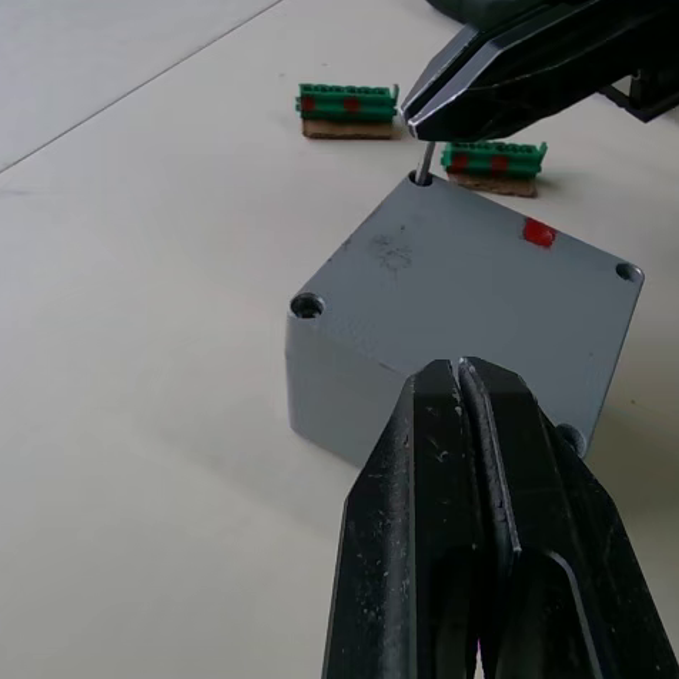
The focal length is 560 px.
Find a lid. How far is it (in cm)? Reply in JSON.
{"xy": [480, 267], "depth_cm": 14.9}
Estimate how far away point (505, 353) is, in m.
0.13
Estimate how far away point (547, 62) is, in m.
0.14
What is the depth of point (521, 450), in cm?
6.7
